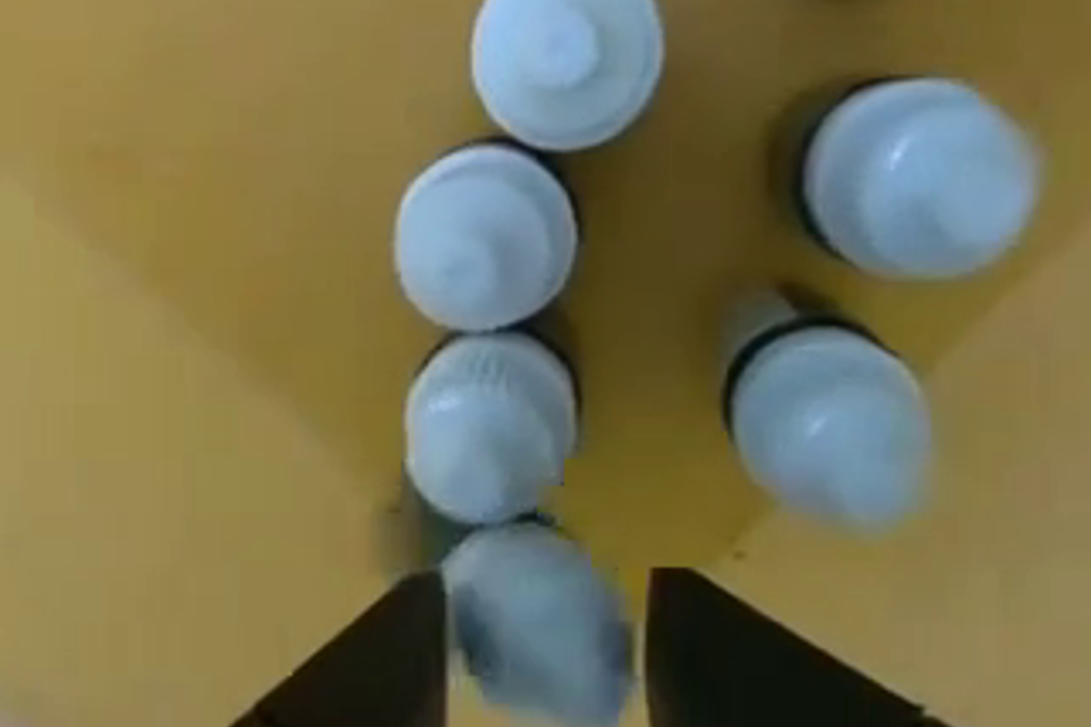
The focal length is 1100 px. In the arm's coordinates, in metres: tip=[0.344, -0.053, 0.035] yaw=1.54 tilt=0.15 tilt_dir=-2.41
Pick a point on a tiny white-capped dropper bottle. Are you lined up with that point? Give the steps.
Tiny white-capped dropper bottle: pixel (528, 623)
Spot straight below the gripper: (512, 620)
Error right in the image ≈ 0.002 m
Error up in the image ≈ 0.000 m
Image right, in the arm's axes = (cos(yaw), sin(yaw)) = (cos(1.54), sin(1.54)) = (0.031, 1.000)
Image up, in the arm's axes = (-sin(yaw), cos(yaw)) = (-1.000, 0.031)
Move = error right × image right + error up × image up = 0.002 × (0.031, 1.000) + 0.000 × (-1.000, 0.031) = (0.000, 0.002) m
Target = tip + move = (0.344, -0.053) + (0.000, 0.002) = (0.344, -0.051) m
Length of the move = √(0.000² + 0.002²) = 0.002 m
Lined up (within 0.02 m)? 0.002 < 0.02, so yes
